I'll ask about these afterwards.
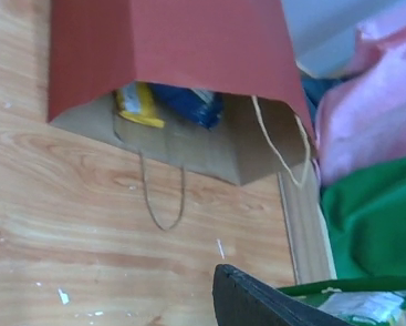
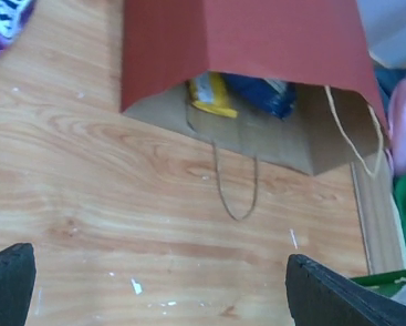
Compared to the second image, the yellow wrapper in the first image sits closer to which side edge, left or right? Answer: left
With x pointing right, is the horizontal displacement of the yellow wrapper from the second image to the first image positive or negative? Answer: negative
